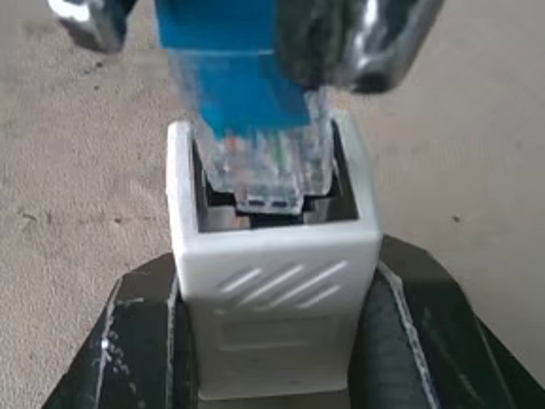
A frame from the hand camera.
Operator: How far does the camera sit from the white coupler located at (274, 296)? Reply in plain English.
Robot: Close to 80 mm.
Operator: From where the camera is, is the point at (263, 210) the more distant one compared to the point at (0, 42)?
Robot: No.
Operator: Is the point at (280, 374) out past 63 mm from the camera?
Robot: Yes.
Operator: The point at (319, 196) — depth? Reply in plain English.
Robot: Maybe 76 mm.
